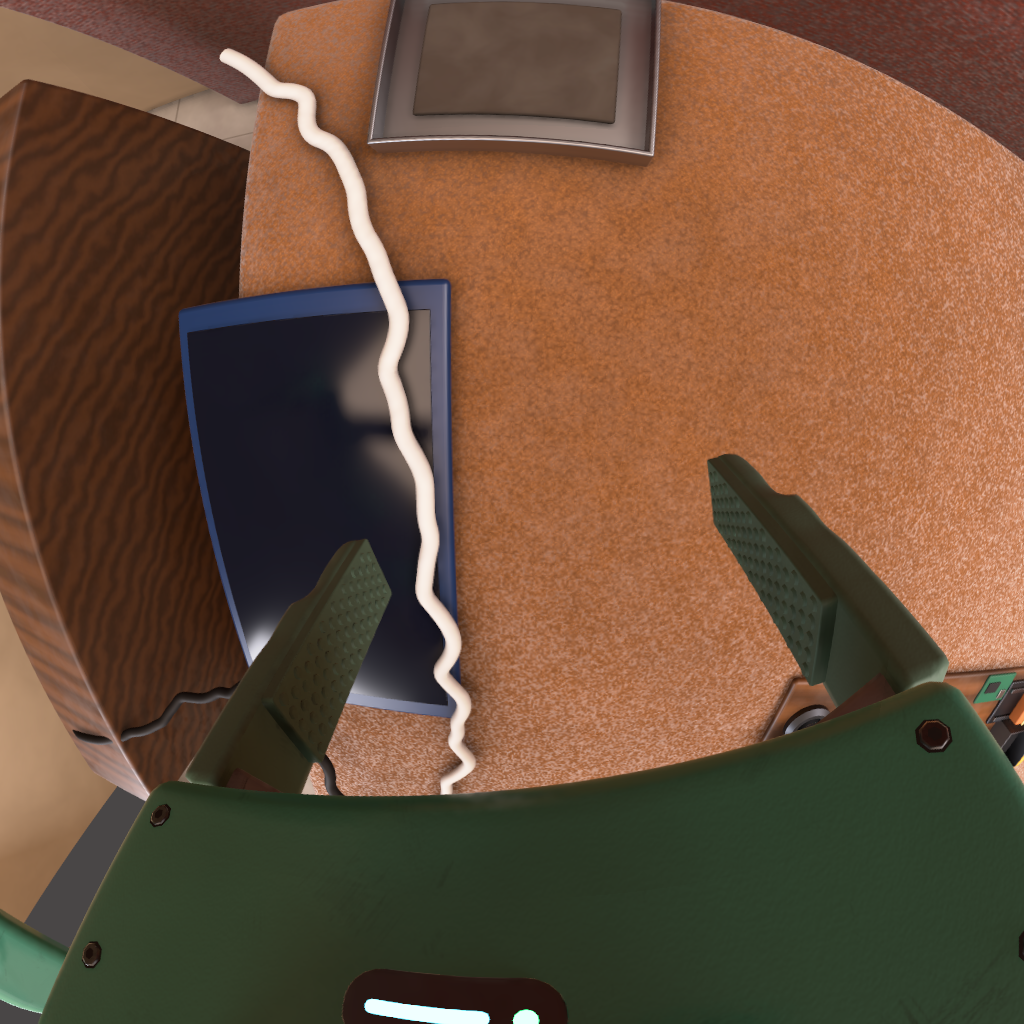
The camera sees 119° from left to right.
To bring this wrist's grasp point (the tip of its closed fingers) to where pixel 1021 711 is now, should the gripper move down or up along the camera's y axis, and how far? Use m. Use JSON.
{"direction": "down", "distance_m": 0.321}

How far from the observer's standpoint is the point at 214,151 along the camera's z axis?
56.9cm

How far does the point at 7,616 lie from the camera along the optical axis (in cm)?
107.3

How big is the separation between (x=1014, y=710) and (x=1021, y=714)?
18mm

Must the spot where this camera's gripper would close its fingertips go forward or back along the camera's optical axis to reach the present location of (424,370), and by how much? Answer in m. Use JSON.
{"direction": "forward", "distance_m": 0.235}

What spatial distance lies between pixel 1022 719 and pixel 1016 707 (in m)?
0.03

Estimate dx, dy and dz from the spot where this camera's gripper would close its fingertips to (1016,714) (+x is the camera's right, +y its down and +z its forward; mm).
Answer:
(827, 329, 308)

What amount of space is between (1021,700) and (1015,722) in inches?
1.52

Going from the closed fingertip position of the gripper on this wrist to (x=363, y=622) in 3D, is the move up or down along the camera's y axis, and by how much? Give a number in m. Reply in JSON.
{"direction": "down", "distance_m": 0.025}

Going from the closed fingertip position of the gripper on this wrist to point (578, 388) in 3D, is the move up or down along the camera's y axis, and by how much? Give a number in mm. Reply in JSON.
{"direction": "up", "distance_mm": 107}

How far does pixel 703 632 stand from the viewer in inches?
18.50

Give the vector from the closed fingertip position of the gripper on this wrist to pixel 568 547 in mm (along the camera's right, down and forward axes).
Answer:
(44, 26, 300)

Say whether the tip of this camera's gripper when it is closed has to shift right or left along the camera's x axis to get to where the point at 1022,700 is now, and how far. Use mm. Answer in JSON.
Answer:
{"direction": "right", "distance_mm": 830}

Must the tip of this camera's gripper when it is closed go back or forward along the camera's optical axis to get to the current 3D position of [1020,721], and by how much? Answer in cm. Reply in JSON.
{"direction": "forward", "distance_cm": 30.0}

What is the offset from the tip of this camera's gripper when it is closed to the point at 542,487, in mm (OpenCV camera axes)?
(18, -27, 280)

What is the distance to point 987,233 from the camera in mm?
272

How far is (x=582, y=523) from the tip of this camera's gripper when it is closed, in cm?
29.5

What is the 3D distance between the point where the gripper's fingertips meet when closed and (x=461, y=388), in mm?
279

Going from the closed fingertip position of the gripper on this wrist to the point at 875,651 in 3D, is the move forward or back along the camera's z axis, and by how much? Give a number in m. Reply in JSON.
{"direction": "back", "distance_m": 0.088}

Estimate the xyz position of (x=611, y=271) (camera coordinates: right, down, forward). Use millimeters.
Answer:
(78, -189, 351)
